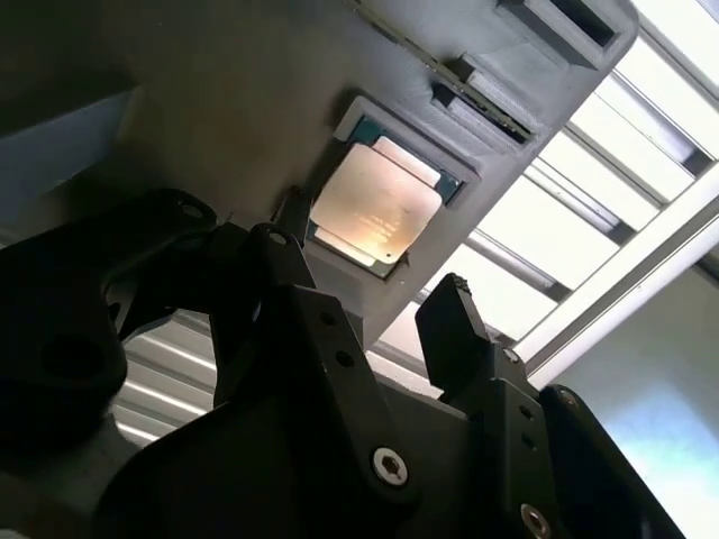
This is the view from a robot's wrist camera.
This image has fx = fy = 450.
Would the chip go between two walls 20 mm apart? True or false?
Answer: False.
Judging from the image, how far is the cpu at (375, 201) from the chip at (371, 253)?
Answer: 23 mm.
In this picture, how far from the camera is the cpu?
Answer: 172 mm.
